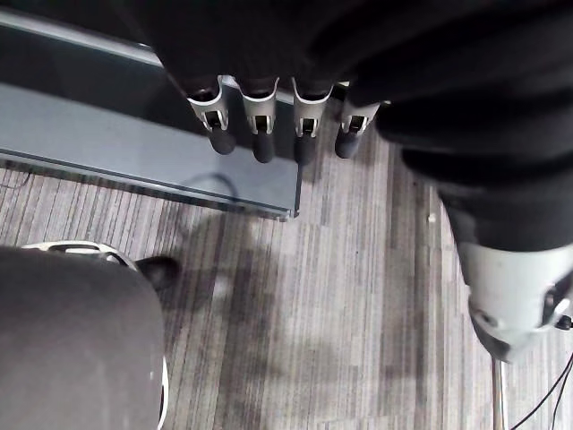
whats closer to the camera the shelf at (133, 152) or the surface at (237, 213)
the shelf at (133, 152)

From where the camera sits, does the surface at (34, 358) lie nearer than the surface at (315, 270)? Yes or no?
yes

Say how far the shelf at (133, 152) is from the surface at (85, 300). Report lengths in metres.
0.359 m

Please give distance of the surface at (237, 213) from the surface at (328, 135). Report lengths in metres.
0.343 m

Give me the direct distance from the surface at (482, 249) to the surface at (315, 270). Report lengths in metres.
0.609 m

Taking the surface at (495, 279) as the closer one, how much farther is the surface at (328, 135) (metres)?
0.668 m

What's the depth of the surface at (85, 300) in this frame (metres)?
0.150 m

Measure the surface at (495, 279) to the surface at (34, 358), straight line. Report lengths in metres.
0.182 m

